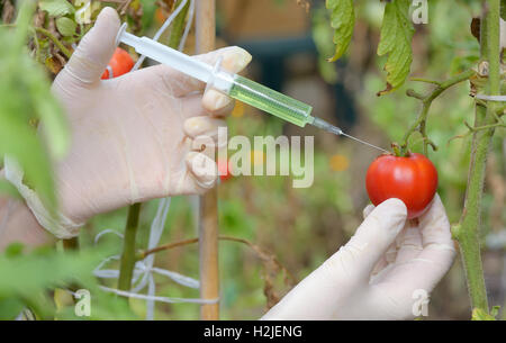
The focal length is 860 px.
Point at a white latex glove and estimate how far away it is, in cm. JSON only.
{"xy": [134, 127], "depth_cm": 56.2}
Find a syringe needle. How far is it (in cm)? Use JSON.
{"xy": [340, 132], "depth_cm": 50.7}
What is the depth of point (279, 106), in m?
0.505
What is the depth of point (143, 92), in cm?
55.7
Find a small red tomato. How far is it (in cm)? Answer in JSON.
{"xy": [403, 181], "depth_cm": 48.4}
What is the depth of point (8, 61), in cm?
32.4
